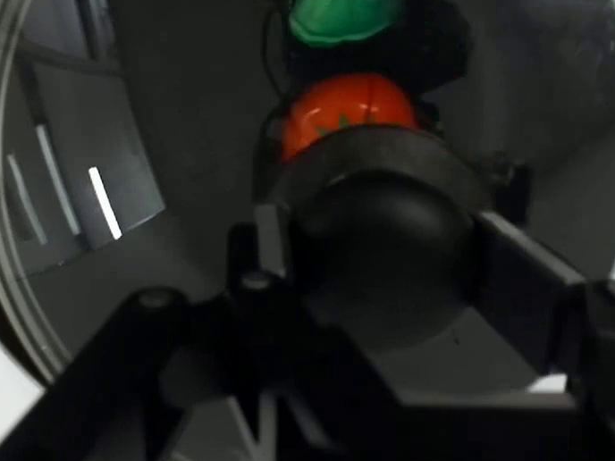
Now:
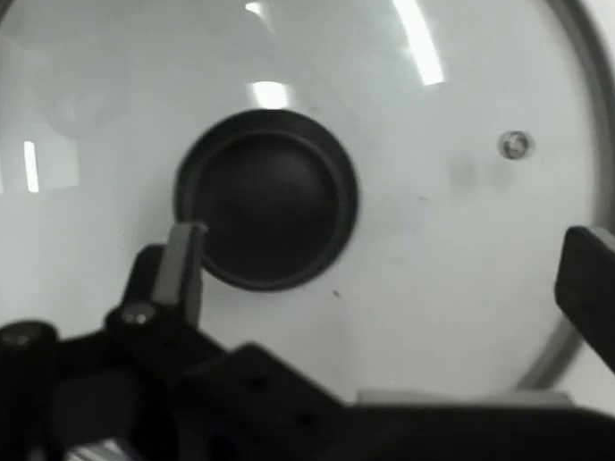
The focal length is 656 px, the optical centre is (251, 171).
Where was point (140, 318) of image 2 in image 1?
on the gripper
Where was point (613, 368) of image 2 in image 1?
on the gripper
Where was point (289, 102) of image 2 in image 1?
out of view
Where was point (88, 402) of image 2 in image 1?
on the gripper
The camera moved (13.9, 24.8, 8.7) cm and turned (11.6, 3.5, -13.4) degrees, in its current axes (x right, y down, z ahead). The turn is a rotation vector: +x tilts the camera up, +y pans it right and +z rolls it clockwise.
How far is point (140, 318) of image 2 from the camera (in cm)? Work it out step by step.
Match in image 1: it moves with the camera, so can't triangulate
Depth by eye ~ 11.3 cm
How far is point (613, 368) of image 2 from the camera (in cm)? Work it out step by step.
Match in image 1: it moves with the camera, so can't triangulate
Depth by eye ~ 13.8 cm
